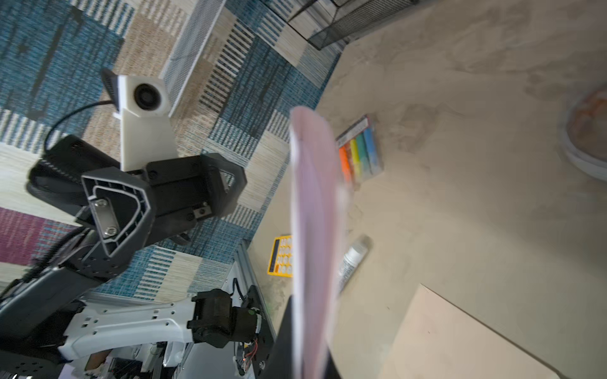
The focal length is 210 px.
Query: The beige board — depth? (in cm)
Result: about 22.5 centimetres
